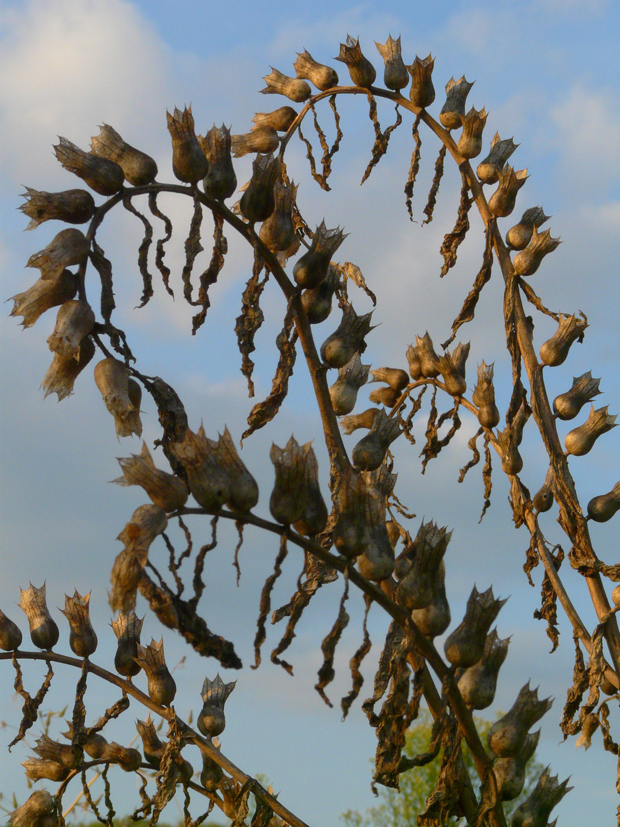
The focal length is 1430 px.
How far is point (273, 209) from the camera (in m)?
0.439
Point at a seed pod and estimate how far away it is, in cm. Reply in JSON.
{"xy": [421, 566], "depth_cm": 38.6}
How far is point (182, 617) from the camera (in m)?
0.367
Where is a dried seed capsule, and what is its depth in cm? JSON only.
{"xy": [483, 674], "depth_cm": 41.5}
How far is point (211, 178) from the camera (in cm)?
43.7
